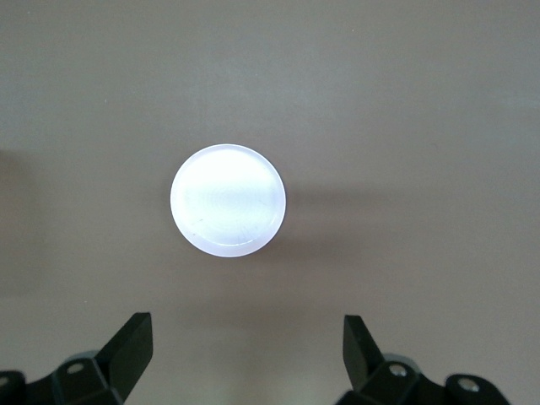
range offset the point at column 68, row 46 behind the point at column 75, row 370 = 15 in.
range delta the table @ column 247, row 346 minus the point at column 423, row 47 = 4 in.
real distance the table @ column 247, row 346 to the point at column 167, row 324 = 6 in.
point-to-point distance the point at column 483, row 126–the point at column 498, row 367 = 17 in.
foreground pick, the point at column 32, row 15 vs the point at column 498, row 367 = The point at column 32, row 15.
the point at column 167, row 324 z-depth = 23 in.
